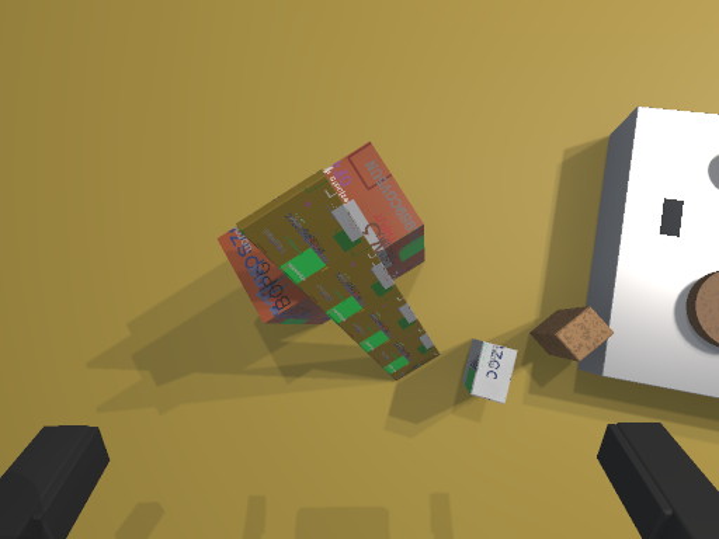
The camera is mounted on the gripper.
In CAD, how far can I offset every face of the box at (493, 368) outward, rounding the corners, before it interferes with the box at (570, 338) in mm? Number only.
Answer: 24
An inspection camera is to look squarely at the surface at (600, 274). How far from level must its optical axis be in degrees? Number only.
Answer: 0
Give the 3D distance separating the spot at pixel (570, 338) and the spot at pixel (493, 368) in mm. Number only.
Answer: 49
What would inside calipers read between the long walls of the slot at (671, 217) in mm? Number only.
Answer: 12
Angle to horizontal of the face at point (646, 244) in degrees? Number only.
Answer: 0
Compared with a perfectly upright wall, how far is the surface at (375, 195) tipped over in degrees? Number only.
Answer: 90
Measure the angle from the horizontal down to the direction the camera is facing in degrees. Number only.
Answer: 79
